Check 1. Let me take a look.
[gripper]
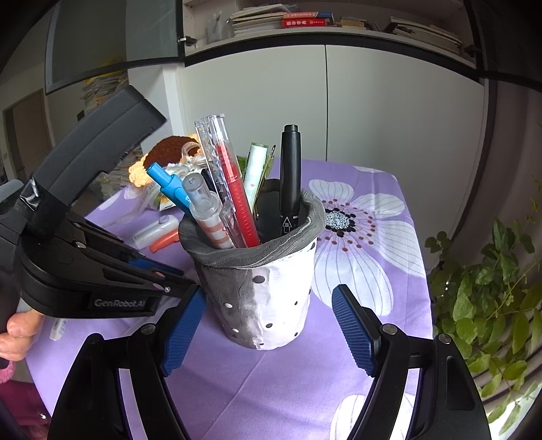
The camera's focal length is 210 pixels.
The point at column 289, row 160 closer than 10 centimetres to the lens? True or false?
True
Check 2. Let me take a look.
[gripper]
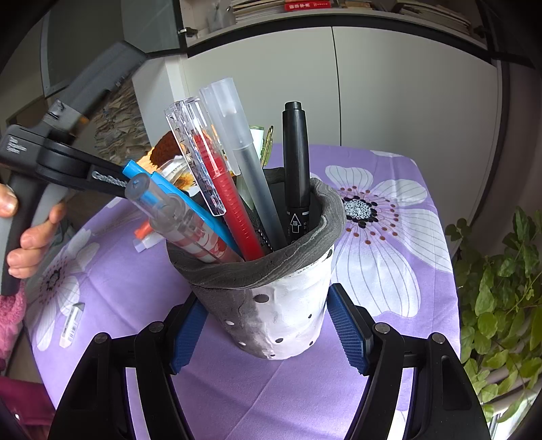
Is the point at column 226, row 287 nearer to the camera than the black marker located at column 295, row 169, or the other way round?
The point at column 226, row 287
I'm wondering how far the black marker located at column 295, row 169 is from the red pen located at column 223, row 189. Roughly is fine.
3 centimetres
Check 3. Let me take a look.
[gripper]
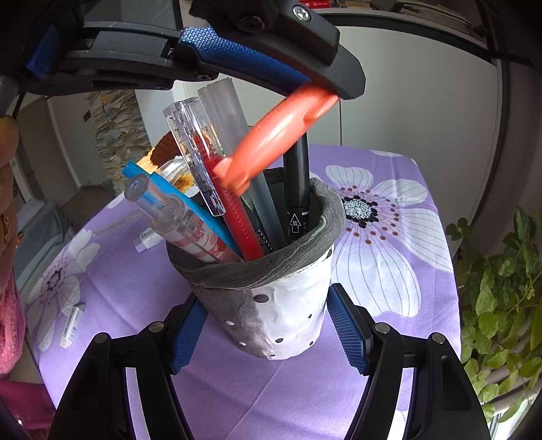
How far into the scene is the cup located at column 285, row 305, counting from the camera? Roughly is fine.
7 centimetres
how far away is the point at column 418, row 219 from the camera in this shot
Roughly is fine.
19 centimetres
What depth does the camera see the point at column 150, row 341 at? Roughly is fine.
6 centimetres
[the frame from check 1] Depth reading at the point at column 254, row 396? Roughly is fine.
11 centimetres
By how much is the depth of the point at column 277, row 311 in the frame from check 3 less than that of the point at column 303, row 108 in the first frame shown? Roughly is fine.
46 centimetres
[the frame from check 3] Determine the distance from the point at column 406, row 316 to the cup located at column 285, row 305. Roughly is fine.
12 centimetres
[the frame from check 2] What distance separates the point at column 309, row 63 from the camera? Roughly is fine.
42 centimetres
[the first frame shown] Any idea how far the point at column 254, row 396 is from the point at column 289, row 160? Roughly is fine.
14 centimetres
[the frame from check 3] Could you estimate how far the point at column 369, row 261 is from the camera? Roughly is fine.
17 centimetres
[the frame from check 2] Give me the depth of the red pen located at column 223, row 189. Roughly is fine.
7 centimetres
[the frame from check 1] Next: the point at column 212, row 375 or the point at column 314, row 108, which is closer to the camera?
The point at column 212, row 375
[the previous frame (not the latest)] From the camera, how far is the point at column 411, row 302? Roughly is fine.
13 centimetres
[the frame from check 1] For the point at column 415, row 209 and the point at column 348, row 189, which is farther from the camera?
The point at column 415, row 209
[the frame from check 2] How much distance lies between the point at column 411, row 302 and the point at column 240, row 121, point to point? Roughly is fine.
17 centimetres
